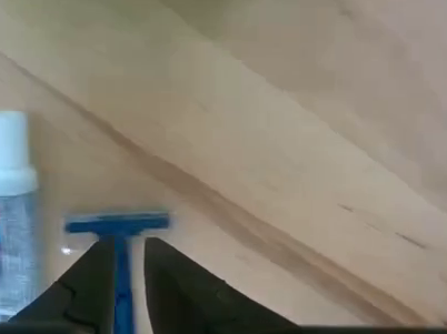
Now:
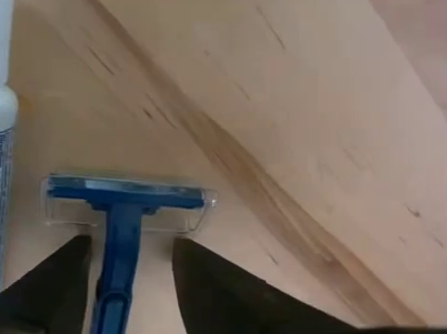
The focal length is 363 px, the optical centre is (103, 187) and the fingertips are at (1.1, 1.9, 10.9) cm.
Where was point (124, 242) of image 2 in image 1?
[120, 257]
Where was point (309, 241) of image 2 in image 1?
[266, 240]
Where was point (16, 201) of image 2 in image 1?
[45, 239]
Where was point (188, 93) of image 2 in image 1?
[147, 149]
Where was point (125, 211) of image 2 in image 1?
[118, 235]
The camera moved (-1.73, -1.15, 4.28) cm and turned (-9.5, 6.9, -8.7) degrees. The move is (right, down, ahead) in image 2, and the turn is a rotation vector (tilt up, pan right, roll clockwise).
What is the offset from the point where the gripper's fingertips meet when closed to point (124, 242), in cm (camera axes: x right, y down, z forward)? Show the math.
In image 1: (120, 257)
Lens distortion: small
With the camera's turn undone = (120, 257) rotated by (9.5, -6.9, 8.7) degrees = (70, 195)
Disparity in x = 70 - 124 = -54 px
Pixels from centre = 70 - 103 = -33 px
Depth = (focal length * move right - pixels from centre * move ahead) / disparity = (363 * (-1.73) - (-33) * 4.28) / (-54) = (-627.99 - (-141.24)) / (-54) = -486.75 / (-54) = 9.0 cm
Right of the camera = (x - centre x) * depth / focal length = (124 - 103) * 9.0 / 363 = 0.5 cm
Down from the camera = (y - centre y) * depth / focal length = (242 - 187) * 9.0 / 363 = 1.4 cm
Offset = (right, down, depth) - fingertips = (0.5, 1.4, 9.0) - (1.1, 1.9, 10.9) = (-0.6, -0.5, -1.9) cm
Would closing now pinch that exact spot? maybe
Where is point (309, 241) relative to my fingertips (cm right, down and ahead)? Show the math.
In image 1: (266, 240)
Lens distortion: small
With the camera's turn undone = (266, 240) rotated by (9.5, -6.9, 8.7) degrees = (209, 198)
Disparity in x = 209 - 309 = -100 px
Pixels from centre = 209 - 103 = 106 px
Depth = (focal length * move right - pixels from centre * move ahead) / disparity = (363 * (-1.73) - 106 * 4.28) / (-100) = (-627.99 - 453.68) / (-100) = -1081.67 / (-100) = 10.8 cm
Right of the camera = (x - centre x) * depth / focal length = (309 - 103) * 10.8 / 363 = 6.1 cm
Down from the camera = (y - centre y) * depth / focal length = (241 - 187) * 10.8 / 363 = 1.6 cm
Offset = (right, down, depth) - fingertips = (6.1, 1.6, 10.8) - (1.1, 1.9, 10.9) = (5.0, -0.3, -0.1) cm
Would closing now pinch that exact spot? no
